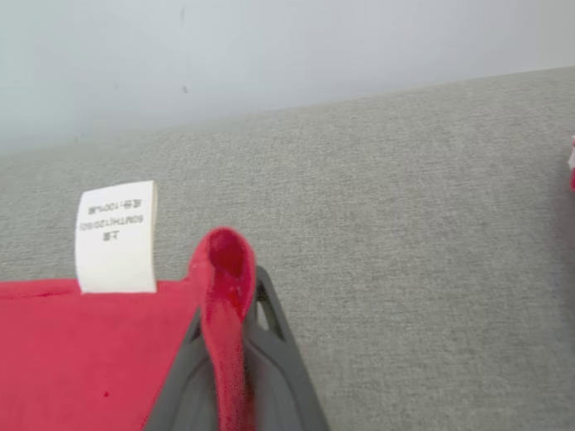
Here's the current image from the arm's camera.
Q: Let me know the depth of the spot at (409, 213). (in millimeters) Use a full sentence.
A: The spot at (409, 213) has a depth from the camera of 197 mm.
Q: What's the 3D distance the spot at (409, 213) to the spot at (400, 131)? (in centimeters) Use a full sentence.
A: Going straight from the spot at (409, 213) to the spot at (400, 131) covers 7.0 cm.
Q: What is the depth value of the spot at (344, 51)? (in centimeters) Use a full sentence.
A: From where the picture was taken, the spot at (344, 51) is about 50.0 cm away.
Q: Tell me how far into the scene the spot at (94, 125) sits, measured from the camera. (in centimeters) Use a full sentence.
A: From the viewpoint of this photo, the spot at (94, 125) is 56.7 cm away.
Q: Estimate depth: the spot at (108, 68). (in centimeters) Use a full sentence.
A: The spot at (108, 68) is at a depth of 50.9 cm.
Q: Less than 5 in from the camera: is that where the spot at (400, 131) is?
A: no
